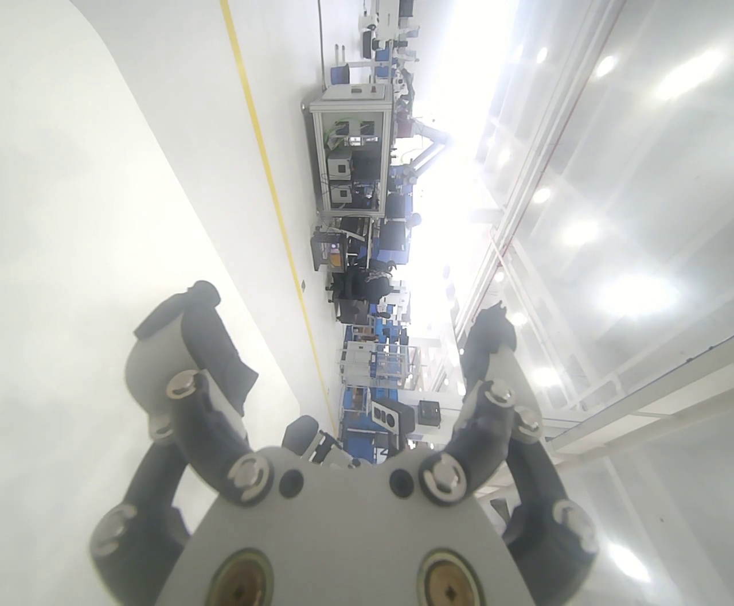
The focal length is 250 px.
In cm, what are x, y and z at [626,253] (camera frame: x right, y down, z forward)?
(463.3, -79.8, 433.6)

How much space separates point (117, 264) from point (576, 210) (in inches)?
281.23

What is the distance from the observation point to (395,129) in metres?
2.956

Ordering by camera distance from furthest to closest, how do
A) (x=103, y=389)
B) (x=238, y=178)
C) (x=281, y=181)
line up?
(x=281, y=181), (x=238, y=178), (x=103, y=389)

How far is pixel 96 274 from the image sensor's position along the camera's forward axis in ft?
0.776

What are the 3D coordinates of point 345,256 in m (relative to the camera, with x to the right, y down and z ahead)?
(-0.102, -0.602, 3.465)

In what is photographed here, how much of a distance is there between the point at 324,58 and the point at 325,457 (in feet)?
14.185

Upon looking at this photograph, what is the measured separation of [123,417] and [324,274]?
12.162 feet

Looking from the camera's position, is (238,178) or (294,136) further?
(294,136)

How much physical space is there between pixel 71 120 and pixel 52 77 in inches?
1.07

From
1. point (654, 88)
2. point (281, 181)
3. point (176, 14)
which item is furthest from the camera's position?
point (654, 88)

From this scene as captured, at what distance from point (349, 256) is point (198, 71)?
8.814ft

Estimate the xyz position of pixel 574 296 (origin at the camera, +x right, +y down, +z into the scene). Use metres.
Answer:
(4.529, -0.096, 5.239)

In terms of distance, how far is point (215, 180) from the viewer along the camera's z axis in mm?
1388

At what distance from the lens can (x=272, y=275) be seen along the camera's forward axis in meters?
2.151

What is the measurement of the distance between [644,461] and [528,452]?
6408mm

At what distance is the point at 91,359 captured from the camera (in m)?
0.236

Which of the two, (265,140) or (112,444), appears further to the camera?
(265,140)

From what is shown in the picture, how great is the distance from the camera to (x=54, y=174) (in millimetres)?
201

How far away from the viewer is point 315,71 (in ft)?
9.572

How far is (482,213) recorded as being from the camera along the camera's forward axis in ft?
23.539

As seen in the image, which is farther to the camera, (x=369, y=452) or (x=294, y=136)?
(x=369, y=452)

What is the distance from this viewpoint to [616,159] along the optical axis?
4521 millimetres
